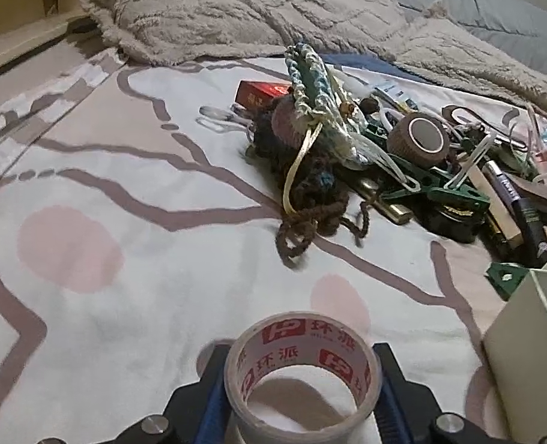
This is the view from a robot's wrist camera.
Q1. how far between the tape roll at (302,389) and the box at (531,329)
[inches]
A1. About 4.0 inches.

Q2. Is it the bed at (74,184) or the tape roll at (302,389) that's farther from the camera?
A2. The bed.

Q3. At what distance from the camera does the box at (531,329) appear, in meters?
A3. About 0.124 meters.

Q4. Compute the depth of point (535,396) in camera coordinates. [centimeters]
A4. About 11.0 centimeters.

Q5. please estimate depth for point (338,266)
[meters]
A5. About 0.189 meters.

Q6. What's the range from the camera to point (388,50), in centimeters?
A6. About 60.3 centimeters.

